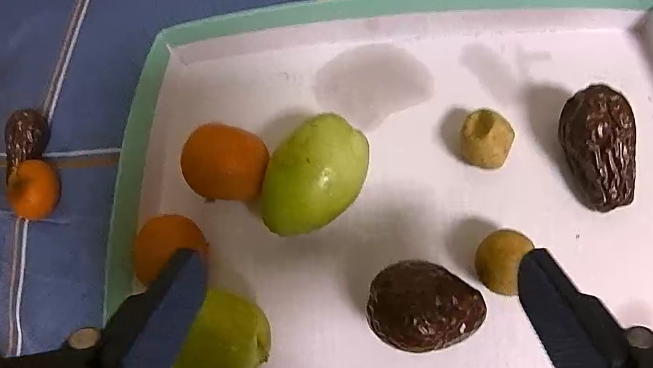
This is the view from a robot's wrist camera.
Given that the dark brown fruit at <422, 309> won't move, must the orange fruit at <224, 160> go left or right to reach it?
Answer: right
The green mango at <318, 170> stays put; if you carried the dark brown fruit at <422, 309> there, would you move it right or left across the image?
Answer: left
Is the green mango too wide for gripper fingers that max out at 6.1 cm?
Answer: no
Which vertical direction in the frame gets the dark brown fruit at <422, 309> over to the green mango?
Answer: up
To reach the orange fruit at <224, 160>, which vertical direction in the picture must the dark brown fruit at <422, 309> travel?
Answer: up
